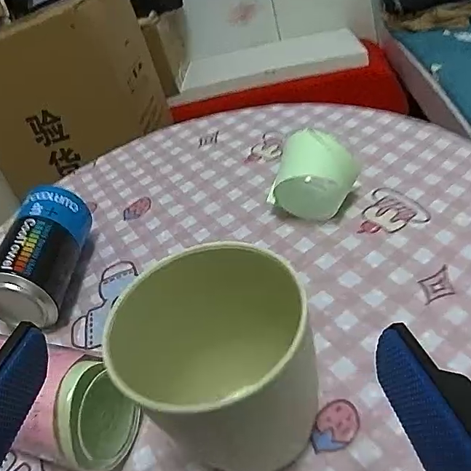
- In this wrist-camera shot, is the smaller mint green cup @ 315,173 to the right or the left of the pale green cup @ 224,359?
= right
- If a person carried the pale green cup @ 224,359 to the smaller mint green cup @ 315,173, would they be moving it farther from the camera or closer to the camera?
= farther
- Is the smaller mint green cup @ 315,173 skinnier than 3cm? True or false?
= False.
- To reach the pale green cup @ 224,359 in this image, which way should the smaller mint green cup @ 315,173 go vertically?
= down
